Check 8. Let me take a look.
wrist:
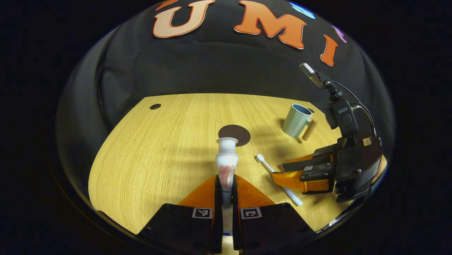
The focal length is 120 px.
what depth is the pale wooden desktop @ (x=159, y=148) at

27.3 cm

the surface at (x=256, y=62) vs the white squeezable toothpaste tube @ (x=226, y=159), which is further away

the surface at (x=256, y=62)

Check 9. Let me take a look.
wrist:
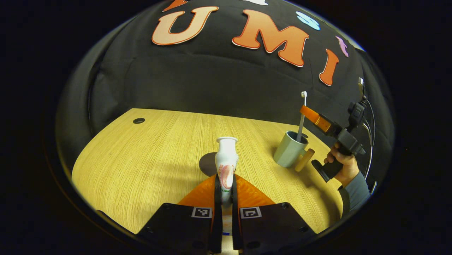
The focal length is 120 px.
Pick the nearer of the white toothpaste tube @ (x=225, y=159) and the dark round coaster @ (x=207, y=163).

the white toothpaste tube

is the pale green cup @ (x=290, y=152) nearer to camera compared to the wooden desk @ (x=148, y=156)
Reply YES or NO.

NO

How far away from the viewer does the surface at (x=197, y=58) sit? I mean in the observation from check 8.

40.1 cm

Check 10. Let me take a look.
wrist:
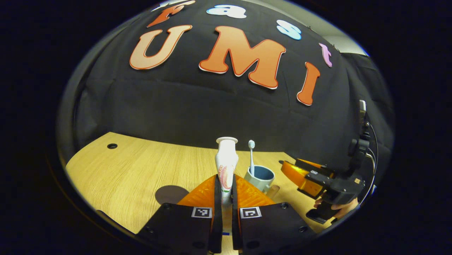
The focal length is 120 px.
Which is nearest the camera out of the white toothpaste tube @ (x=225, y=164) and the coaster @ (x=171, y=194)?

the white toothpaste tube

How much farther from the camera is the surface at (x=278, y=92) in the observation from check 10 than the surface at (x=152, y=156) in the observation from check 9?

24.4 cm

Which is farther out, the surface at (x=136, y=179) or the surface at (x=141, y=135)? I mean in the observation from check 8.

the surface at (x=141, y=135)

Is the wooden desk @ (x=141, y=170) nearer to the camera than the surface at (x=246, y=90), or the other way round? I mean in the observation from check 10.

the wooden desk @ (x=141, y=170)

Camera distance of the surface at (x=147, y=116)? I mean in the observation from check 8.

38.7 cm

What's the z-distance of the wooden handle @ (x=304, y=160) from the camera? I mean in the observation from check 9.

26.6 cm

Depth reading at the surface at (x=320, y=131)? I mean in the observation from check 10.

70.7 cm

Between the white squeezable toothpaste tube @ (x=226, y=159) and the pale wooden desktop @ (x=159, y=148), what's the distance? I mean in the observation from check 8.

23.5 cm

